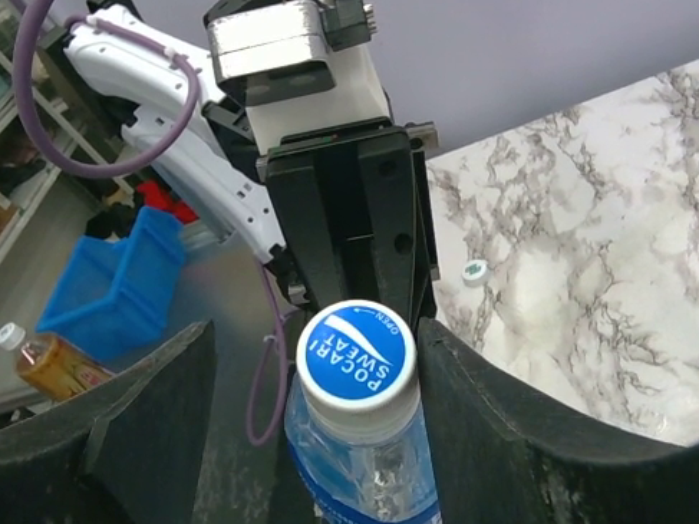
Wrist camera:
The spot at (254, 76) — depth? In inches, please. Digits only.
7.9

Estimate how far from the lens the spot at (360, 404) is. In inches, please. Digits only.
5.1

what depth is the spot at (515, 437) at
In inches, please. Digits only.
2.8

